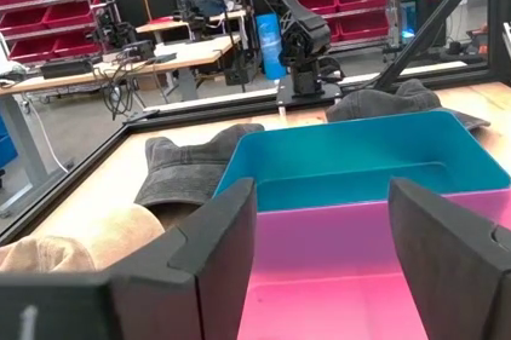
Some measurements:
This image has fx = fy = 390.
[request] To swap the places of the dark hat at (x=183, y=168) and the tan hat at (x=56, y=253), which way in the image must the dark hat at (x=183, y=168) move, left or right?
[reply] left
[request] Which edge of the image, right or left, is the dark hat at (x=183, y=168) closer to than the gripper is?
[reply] left
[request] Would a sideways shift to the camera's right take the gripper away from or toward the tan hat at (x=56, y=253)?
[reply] away from
